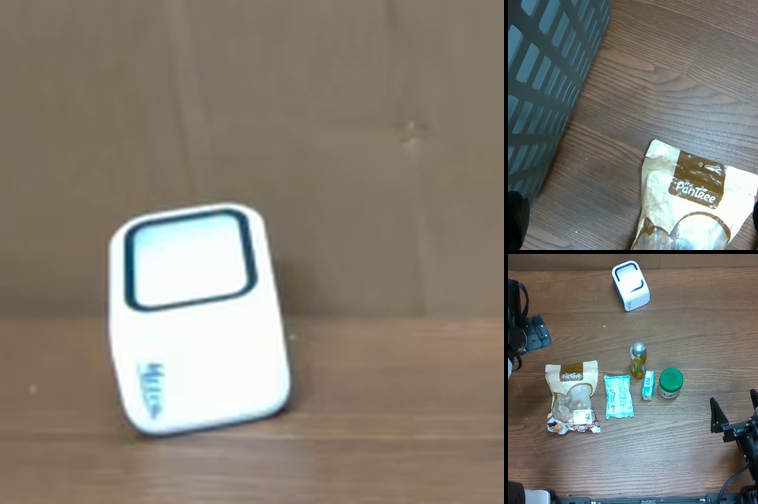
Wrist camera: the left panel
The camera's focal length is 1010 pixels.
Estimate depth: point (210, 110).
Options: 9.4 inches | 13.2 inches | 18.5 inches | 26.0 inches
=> 26.0 inches
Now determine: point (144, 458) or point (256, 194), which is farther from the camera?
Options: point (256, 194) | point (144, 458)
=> point (256, 194)
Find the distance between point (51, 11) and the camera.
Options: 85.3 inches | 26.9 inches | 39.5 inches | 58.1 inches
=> 26.9 inches
